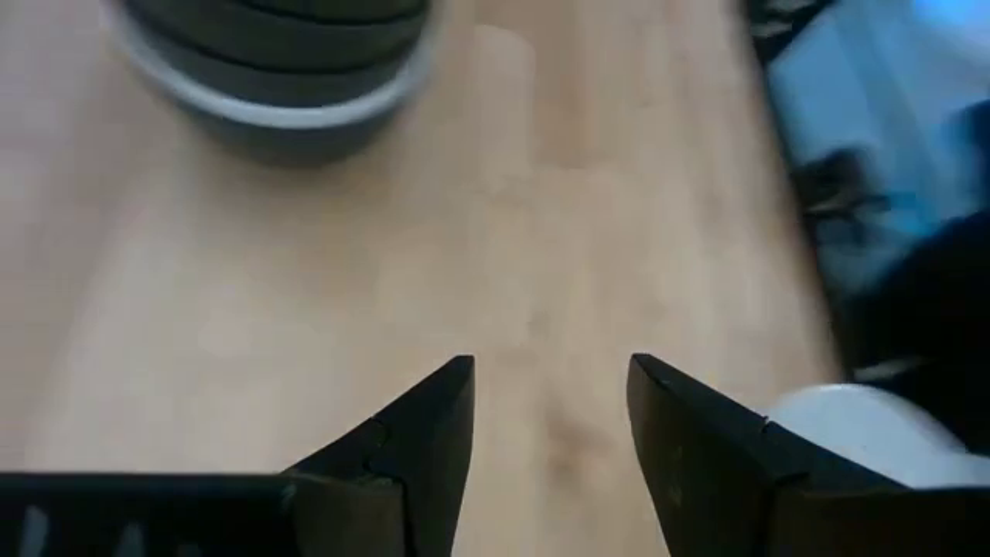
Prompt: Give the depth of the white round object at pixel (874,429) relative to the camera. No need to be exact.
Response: Roughly 28 cm.

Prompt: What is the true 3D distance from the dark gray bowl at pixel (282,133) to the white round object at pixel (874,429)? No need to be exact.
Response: Looks like 35 cm.

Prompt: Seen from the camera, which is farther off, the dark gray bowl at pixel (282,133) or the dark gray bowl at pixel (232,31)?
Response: It's the dark gray bowl at pixel (282,133).

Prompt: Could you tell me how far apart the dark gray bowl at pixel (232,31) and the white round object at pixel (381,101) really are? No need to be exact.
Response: approx 7 cm

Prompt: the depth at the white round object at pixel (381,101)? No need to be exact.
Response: Looks like 25 cm.

